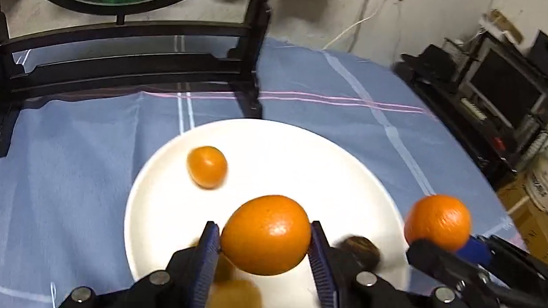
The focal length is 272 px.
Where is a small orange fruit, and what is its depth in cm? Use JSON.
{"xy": [207, 167], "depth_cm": 23.8}
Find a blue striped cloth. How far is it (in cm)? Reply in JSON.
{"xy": [42, 209], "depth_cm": 18.2}
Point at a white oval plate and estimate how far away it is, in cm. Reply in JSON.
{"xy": [306, 152], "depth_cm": 30.3}
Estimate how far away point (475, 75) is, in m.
1.115
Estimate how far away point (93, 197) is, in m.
0.210
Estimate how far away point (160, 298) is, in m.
0.069
